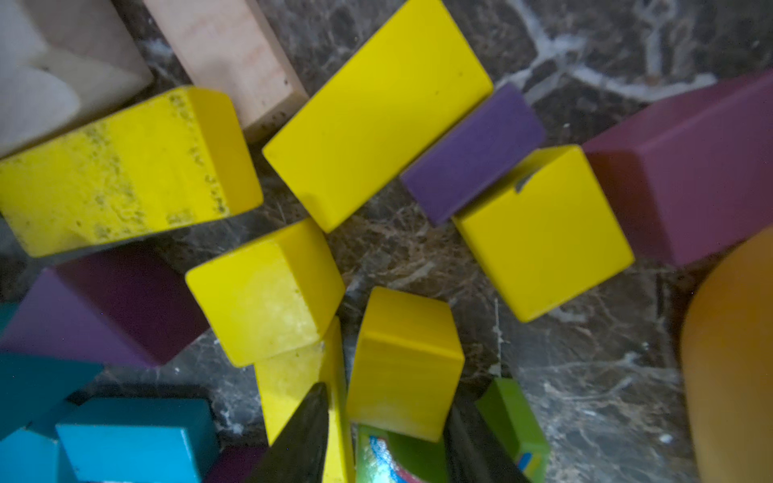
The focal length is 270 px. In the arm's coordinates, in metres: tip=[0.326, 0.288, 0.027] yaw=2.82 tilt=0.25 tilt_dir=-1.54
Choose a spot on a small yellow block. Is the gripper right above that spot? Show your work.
Small yellow block: pixel (404, 360)
Spot straight below the gripper: (386, 393)
Offset right in the picture: about 0.005 m
Offset up in the picture: about 0.022 m
Picture right, in the arm's axes = (cos(yaw), sin(yaw)) = (cos(2.82), sin(2.82)) = (-0.949, 0.316)
Picture up, in the arm's axes = (-sin(yaw), cos(yaw)) = (-0.316, -0.949)
Move = offset right * picture right + offset up * picture up = 0.005 * (-0.949, 0.316) + 0.022 * (-0.316, -0.949) = (-0.012, -0.019) m
New position = tip + move = (0.326, 0.288) + (-0.012, -0.019) = (0.314, 0.269) m
Length of the move = sqrt((-0.012)^2 + (-0.019)^2) = 0.022 m
Lined up (within 0.02 m)? 0.022 >= 0.02, so no
